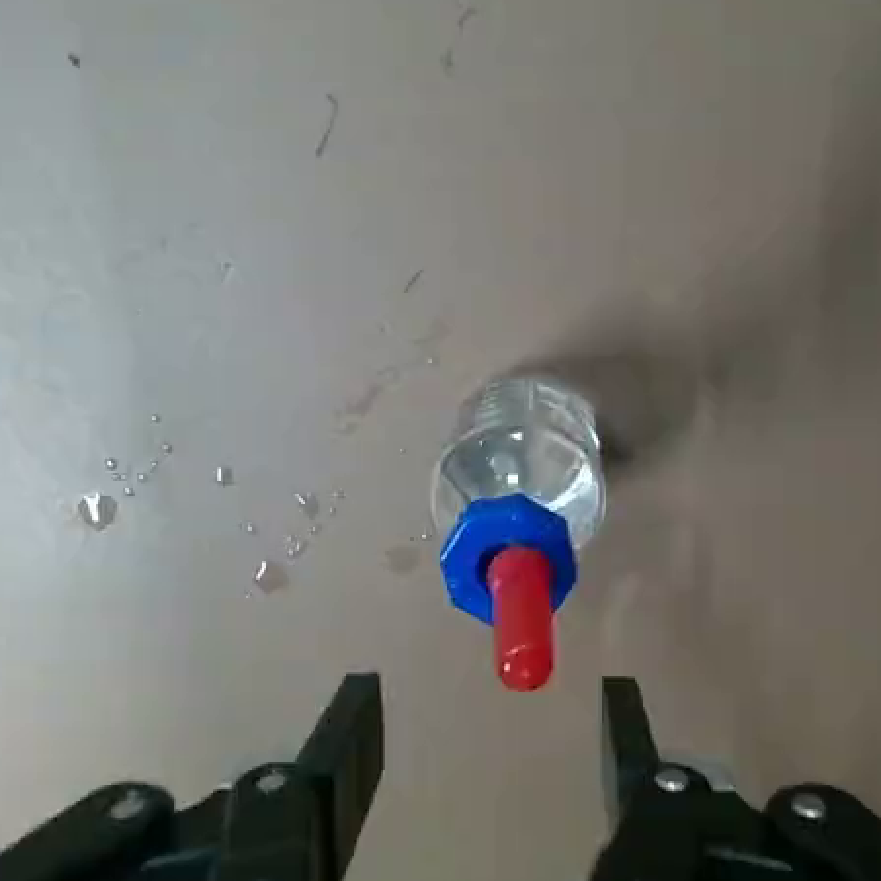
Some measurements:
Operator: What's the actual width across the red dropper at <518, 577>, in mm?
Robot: 13 mm
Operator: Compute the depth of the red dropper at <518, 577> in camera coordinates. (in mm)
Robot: 184 mm
